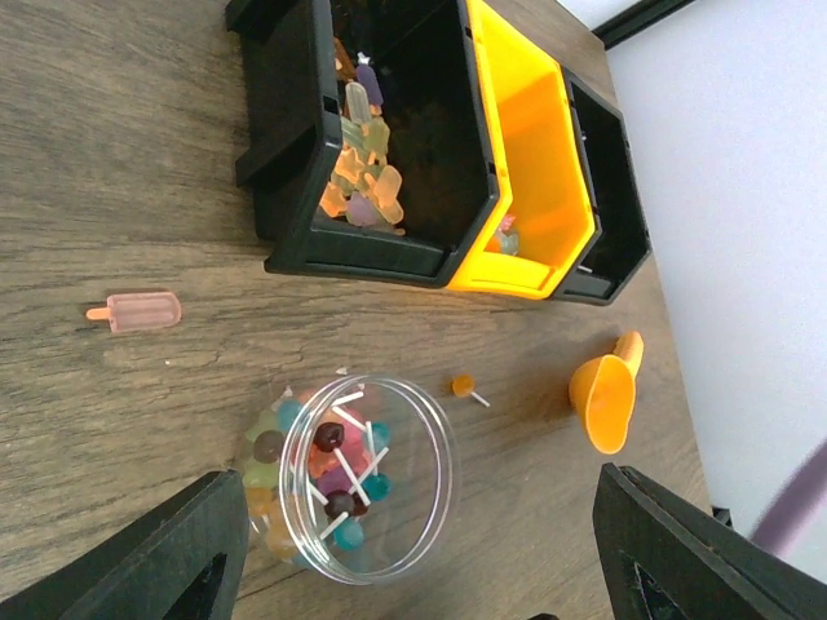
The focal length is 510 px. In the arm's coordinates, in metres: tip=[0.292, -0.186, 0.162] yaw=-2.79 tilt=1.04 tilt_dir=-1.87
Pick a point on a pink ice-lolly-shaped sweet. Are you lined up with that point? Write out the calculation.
Pink ice-lolly-shaped sweet: pixel (136, 310)
Spot straight below the gripper: (141, 493)
Gap right in the picture ≈ -0.016 m
Gap up in the picture ≈ 0.071 m
Picture right, in the arm's axes = (cos(yaw), sin(yaw)) = (cos(-2.79), sin(-2.79)) = (-0.939, -0.344)
Picture up, in the arm's axes = (-sin(yaw), cos(yaw)) = (0.344, -0.939)
Move = gap right * picture right + gap up * picture up = -0.016 * (-0.939, -0.344) + 0.071 * (0.344, -0.939) = (0.039, -0.061) m
Goal = tip + move = (0.292, -0.186) + (0.039, -0.061) = (0.331, -0.247) m
Distance to move = sqrt(0.039^2 + (-0.061)^2) = 0.072 m
Lined up (within 0.02 m)? 0.072 >= 0.02, so no
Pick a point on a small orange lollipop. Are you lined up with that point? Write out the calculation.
Small orange lollipop: pixel (461, 384)
Spot straight below the gripper: (141, 493)
Gap right in the picture ≈ 0.186 m
Gap up in the picture ≈ 0.067 m
Picture right, in the arm's axes = (cos(yaw), sin(yaw)) = (cos(-2.79), sin(-2.79)) = (-0.939, -0.344)
Picture up, in the arm's axes = (-sin(yaw), cos(yaw)) = (0.344, -0.939)
Move = gap right * picture right + gap up * picture up = 0.186 * (-0.939, -0.344) + 0.067 * (0.344, -0.939) = (-0.152, -0.127) m
Goal = tip + move = (0.292, -0.186) + (-0.152, -0.127) = (0.140, -0.313) m
Distance to move = sqrt((-0.152)^2 + (-0.127)^2) = 0.198 m
Lined up (within 0.02 m)? 0.198 >= 0.02, so no
